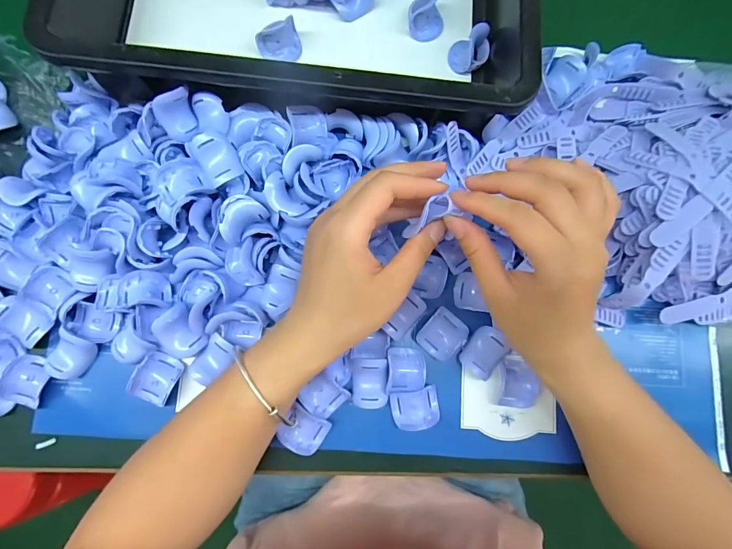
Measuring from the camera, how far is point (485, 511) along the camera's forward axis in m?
0.376

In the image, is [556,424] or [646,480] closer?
[646,480]

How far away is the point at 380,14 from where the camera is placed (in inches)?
13.99

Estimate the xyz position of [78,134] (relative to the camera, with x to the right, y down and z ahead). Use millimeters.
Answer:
(-231, -113, 308)

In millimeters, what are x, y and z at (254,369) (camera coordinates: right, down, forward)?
(-71, 60, 243)

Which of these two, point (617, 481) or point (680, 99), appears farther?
point (680, 99)

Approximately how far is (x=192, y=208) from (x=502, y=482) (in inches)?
17.09

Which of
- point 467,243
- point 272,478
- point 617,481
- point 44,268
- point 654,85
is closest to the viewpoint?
point 467,243

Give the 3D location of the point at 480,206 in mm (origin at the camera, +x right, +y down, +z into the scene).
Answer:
(65, -39, 218)

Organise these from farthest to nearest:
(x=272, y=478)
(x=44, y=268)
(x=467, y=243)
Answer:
(x=272, y=478)
(x=44, y=268)
(x=467, y=243)

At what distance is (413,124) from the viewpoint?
317 millimetres

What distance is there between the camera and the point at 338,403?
1.021 feet

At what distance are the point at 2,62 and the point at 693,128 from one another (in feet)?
1.886

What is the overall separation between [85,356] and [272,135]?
232 mm

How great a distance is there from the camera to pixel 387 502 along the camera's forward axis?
1.203ft

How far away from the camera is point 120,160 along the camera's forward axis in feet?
0.996

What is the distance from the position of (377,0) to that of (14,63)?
0.319 m

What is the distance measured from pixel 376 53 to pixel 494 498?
0.473 metres

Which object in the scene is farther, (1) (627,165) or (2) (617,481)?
(1) (627,165)

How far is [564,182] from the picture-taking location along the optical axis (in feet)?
0.716

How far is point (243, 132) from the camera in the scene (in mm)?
308

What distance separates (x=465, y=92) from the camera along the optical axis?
0.273 m

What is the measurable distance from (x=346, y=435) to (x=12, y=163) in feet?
1.205
